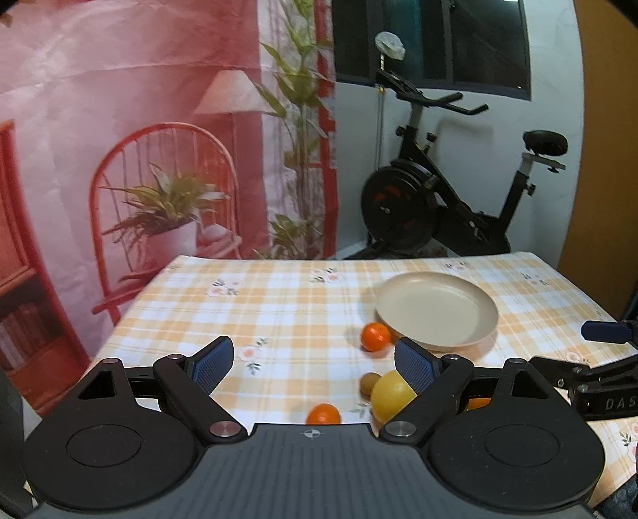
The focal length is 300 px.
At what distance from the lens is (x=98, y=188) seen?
18.57 inches

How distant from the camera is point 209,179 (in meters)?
0.700

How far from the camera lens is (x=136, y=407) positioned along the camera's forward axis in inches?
2.39

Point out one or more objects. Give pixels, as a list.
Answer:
- small brown fruit [370, 382]

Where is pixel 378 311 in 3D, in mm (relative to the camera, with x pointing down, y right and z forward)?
(57, 92, 414)

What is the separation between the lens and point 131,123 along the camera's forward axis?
483mm

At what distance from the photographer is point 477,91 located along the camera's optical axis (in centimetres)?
122.2

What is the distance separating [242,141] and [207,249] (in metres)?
0.310

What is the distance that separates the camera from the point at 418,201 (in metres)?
1.370

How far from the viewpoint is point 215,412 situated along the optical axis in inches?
2.61

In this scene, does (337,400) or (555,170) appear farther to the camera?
(555,170)

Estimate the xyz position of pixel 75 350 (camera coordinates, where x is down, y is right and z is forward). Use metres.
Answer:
(0.178, -0.530, 0.491)

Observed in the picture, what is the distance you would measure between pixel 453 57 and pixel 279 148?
1.305m

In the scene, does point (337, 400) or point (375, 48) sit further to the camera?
point (375, 48)

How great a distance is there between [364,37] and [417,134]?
907 millimetres

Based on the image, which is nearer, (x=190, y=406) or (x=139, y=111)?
(x=190, y=406)

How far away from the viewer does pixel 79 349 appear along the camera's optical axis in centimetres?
50.1

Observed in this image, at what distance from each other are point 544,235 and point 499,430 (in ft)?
5.248
